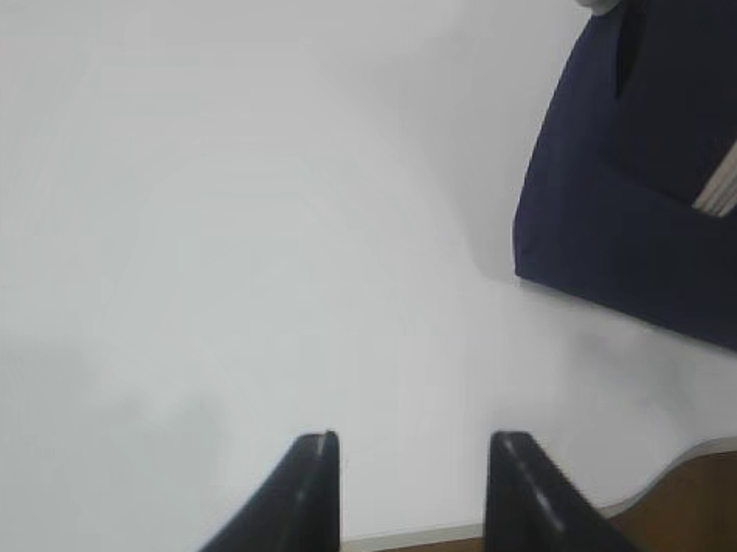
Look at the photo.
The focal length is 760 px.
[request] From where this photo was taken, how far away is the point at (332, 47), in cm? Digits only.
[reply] 54.6
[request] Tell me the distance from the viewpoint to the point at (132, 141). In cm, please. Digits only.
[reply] 49.3
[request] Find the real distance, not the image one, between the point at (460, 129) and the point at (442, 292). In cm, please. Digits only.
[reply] 13.1
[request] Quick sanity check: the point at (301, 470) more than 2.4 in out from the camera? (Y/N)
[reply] Y
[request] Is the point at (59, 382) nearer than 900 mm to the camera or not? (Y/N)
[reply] Y
